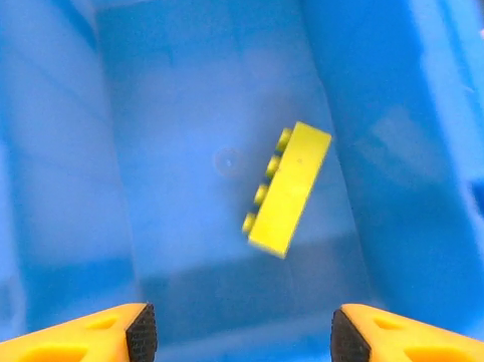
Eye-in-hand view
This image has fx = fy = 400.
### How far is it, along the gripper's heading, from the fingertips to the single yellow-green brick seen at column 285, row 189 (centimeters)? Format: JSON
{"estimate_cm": 10.2}

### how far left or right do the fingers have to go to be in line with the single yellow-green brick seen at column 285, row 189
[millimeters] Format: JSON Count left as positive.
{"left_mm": -20}

